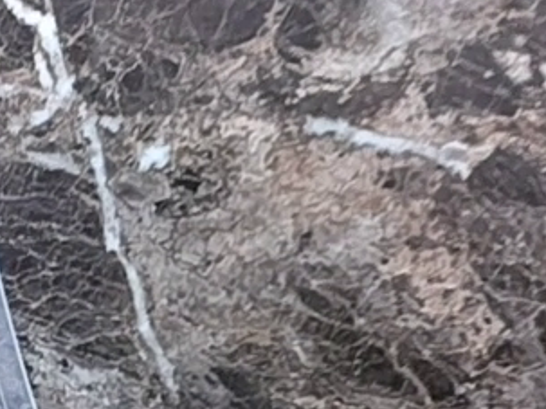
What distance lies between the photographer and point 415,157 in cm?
14.6

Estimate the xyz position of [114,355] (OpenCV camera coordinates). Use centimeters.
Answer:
(-4.0, 3.7, 14.7)

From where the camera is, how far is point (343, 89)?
155mm

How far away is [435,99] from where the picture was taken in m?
0.149

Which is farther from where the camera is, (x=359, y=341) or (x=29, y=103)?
(x=29, y=103)

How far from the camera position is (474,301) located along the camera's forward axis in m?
0.133

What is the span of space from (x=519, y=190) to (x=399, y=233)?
3.1 centimetres

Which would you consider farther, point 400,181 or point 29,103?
point 29,103

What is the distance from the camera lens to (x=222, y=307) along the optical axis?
14.5 centimetres

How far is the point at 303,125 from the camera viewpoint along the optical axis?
0.154m

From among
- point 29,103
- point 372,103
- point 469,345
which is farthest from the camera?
point 29,103

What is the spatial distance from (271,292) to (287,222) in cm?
1.7

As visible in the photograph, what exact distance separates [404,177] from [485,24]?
0.049 metres

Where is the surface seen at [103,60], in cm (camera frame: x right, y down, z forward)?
(-4.9, -4.3, 17.5)

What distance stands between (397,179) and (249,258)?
0.131 feet

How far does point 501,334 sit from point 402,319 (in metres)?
0.023

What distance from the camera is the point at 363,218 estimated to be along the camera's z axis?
0.144 metres

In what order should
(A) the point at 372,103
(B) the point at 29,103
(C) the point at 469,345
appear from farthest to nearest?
(B) the point at 29,103 > (A) the point at 372,103 > (C) the point at 469,345

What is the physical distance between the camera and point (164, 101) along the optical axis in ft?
0.543

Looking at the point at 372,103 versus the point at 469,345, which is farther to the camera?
the point at 372,103

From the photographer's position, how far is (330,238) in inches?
5.68

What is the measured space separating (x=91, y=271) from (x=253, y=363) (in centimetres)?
5.0

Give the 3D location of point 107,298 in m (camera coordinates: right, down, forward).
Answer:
(-0.042, 0.023, 0.152)
